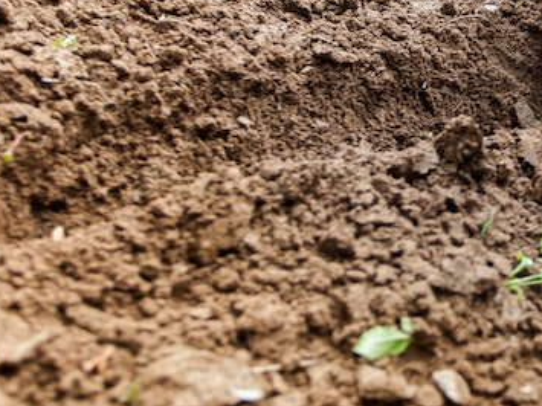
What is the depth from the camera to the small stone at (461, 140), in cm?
110.4
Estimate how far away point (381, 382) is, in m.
0.984
